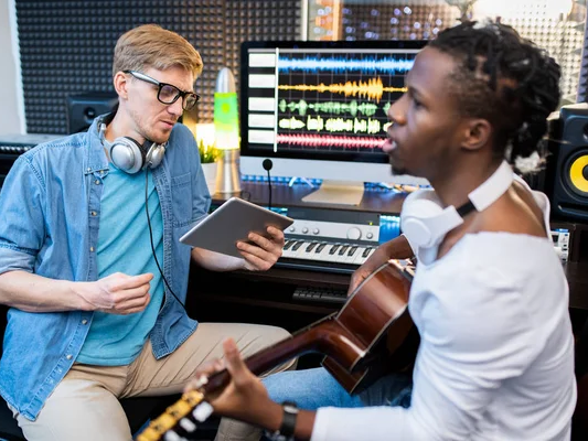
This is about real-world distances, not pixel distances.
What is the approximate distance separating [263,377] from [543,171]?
1.16 meters

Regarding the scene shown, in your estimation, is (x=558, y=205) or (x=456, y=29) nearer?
(x=456, y=29)

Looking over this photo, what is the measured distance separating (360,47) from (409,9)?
698 millimetres

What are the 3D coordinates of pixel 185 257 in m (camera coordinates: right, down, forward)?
(-0.32, 0.11, 1.78)

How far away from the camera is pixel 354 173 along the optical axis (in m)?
2.15

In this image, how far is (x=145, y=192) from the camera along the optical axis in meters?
1.69

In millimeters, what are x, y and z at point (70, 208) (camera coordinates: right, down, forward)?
(-590, -31, 1567)

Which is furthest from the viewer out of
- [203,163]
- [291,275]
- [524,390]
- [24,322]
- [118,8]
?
[118,8]

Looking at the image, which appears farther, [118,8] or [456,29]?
[118,8]

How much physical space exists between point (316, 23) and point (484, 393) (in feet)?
6.94

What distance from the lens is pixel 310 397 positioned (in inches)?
55.5

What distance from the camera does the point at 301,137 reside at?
7.27ft

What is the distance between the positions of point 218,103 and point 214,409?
1551 mm

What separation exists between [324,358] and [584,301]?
2.64 ft

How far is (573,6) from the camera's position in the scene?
2.37 m

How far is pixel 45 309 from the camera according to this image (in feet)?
4.92

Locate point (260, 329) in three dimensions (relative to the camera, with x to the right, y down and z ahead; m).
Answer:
(-0.10, 0.34, 1.84)

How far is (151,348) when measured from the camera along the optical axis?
66.1 inches

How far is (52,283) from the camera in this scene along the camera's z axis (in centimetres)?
147

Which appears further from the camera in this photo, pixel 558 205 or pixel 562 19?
pixel 562 19

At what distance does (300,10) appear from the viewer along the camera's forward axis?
261cm

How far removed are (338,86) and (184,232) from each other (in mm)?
801

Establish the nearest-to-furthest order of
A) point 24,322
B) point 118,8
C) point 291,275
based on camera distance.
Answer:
point 24,322 → point 291,275 → point 118,8
